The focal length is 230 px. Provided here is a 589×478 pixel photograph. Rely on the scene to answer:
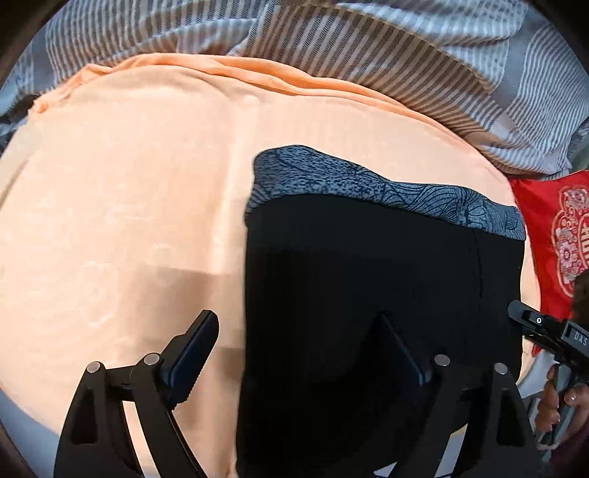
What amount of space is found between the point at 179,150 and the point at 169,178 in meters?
0.033

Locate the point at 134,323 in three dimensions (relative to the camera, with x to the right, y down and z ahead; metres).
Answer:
(-0.116, 0.054, 0.127)

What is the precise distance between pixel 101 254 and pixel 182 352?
0.125 metres

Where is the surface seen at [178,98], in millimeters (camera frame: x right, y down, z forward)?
(-129, -167, 186)

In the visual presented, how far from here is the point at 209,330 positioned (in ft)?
0.322

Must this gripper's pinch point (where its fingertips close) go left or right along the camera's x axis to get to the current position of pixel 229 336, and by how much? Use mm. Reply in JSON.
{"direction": "left", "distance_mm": 48}

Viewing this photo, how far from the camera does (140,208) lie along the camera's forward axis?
149mm

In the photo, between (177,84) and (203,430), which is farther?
(177,84)

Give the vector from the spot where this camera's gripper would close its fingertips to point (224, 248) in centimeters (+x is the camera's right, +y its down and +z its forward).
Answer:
(-5.5, -3.5, 3.9)

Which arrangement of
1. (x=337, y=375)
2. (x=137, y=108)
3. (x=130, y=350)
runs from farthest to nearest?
(x=137, y=108)
(x=130, y=350)
(x=337, y=375)

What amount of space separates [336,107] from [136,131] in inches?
9.04

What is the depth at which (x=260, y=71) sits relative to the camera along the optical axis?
21.0cm

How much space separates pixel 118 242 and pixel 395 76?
1.162 feet

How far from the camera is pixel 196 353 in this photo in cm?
8.2

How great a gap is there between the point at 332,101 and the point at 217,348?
0.960 ft

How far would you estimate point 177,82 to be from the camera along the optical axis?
0.603 feet

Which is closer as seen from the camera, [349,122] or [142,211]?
[142,211]

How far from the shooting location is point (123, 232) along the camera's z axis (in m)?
0.139

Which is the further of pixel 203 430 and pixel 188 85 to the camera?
pixel 188 85

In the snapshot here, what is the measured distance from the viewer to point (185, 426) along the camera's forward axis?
12.0cm

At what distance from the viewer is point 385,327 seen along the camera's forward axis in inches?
3.70

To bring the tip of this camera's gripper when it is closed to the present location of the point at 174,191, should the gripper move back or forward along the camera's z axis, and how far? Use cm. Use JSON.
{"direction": "forward", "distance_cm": 3.4}

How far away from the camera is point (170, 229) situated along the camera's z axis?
15.6 cm

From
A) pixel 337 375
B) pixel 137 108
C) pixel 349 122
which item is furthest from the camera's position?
pixel 349 122

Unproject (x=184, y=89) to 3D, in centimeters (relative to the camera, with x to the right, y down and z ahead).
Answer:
(-12.7, -18.3, 18.9)

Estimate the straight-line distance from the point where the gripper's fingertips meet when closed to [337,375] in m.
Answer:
0.049

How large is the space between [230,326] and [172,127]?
194 millimetres
